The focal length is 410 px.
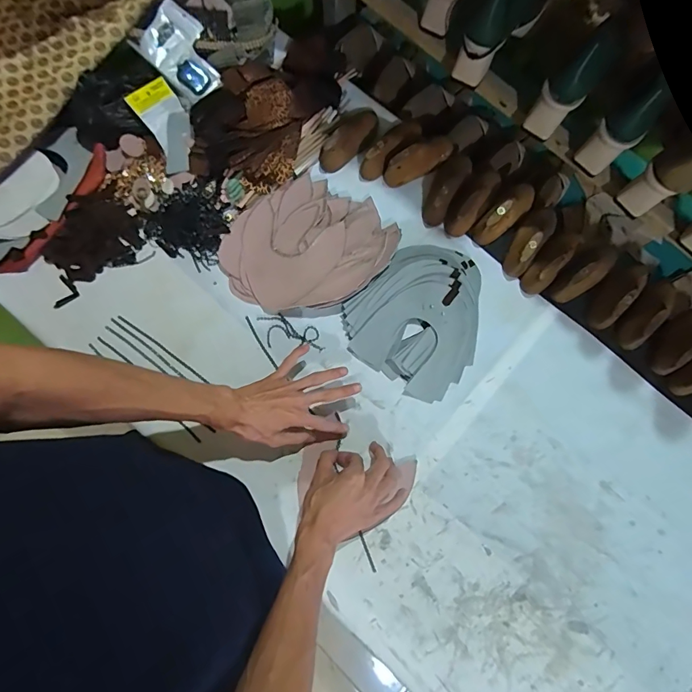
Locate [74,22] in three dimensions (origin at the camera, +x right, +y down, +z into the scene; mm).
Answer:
(-452, -537, 680)

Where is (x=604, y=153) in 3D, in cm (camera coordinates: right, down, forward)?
(36.2, -27.0, 57.4)

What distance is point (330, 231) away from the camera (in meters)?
0.658

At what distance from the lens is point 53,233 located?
26.07 inches

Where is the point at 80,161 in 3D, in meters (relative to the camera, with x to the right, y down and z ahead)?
(-0.455, -0.316, 0.701)

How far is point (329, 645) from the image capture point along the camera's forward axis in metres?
1.278

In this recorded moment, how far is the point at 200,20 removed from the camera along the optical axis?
27.68 inches

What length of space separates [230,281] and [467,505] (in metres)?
0.507

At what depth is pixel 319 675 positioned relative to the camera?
4.124 ft

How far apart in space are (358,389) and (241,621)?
1.026 ft

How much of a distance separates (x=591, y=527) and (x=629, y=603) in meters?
0.110

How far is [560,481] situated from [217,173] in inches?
28.56

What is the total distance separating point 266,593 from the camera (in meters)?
0.411

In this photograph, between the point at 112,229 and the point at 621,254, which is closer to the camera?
the point at 112,229

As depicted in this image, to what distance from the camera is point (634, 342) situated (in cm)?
63.4

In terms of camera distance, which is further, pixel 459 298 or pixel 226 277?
pixel 226 277

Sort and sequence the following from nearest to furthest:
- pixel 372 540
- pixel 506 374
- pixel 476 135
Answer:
pixel 372 540 < pixel 506 374 < pixel 476 135

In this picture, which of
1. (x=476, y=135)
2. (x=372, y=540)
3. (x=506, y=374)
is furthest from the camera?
(x=476, y=135)

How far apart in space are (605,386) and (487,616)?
38.8 centimetres

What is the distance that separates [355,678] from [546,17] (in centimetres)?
181.8

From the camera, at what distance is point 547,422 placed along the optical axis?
639mm

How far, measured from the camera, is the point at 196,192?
68.8cm
